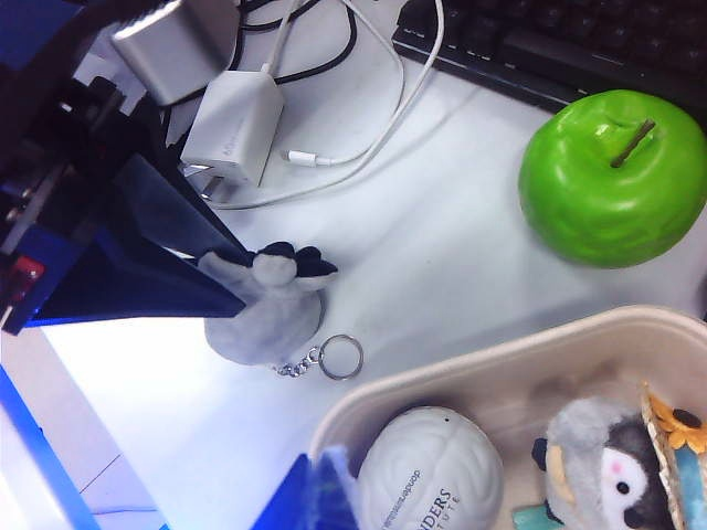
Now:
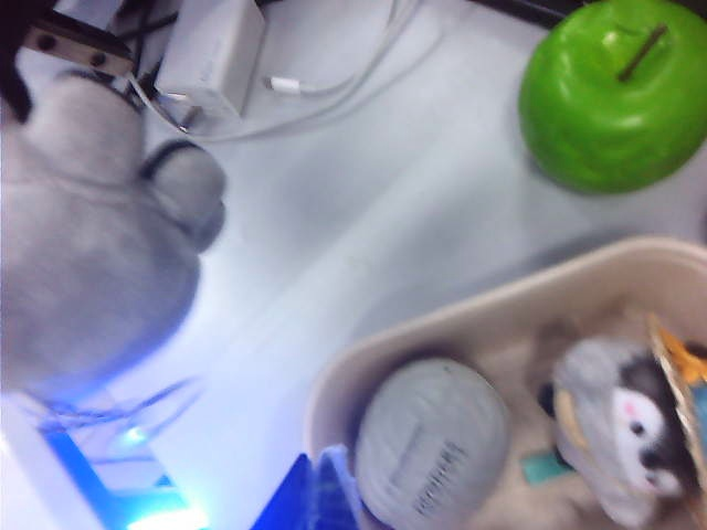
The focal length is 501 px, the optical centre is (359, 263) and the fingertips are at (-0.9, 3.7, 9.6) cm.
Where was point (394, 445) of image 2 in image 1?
[391, 490]
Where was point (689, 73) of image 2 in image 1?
[678, 163]
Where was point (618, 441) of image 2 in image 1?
[603, 498]
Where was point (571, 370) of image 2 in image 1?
[564, 427]
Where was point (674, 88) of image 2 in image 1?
[664, 177]
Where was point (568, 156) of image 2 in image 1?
[565, 233]
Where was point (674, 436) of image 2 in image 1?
[657, 498]
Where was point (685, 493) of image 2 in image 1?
out of view
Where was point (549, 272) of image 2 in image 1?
[546, 332]
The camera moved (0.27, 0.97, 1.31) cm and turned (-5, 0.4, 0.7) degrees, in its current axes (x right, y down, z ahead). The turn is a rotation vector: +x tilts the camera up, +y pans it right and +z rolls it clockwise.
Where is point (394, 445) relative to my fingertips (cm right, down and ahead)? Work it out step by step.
In image 1: (391, 490)
Lens distortion: small
Corrected for the turn = (391, 490) rotated by (5, -0.4, -0.7) degrees = (389, 439)
Shift in y = 439 - 445 = -6 px, too small to triangulate
Depth ~ 19.3 cm
Right of the camera = (x - centre x) * depth / focal length = (394 - 359) * 19.3 / 501 = 1.3 cm
Down from the camera = (y - centre y) * depth / focal length = (445 - 263) * 19.3 / 501 = 7.0 cm
From the fingertips = (right, down, depth) - fingertips = (1.3, 7.0, 19.3) - (-0.9, 3.7, 9.6) = (2.2, 3.3, 9.7) cm
Is that point where the fingertips would close? no
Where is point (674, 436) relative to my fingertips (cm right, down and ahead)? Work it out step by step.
In image 1: (657, 498)
Lens distortion: too large to triangulate
Depth ~ 16.5 cm
Right of the camera = (x - centre x) * depth / focal length = (674 - 359) * 16.5 / 501 = 10.4 cm
Down from the camera = (y - centre y) * depth / focal length = (436 - 263) * 16.5 / 501 = 5.7 cm
From the fingertips = (right, down, depth) - fingertips = (10.4, 5.7, 16.5) - (-0.9, 3.7, 9.6) = (11.3, 2.0, 6.9) cm
Is that point where the fingertips would close? no
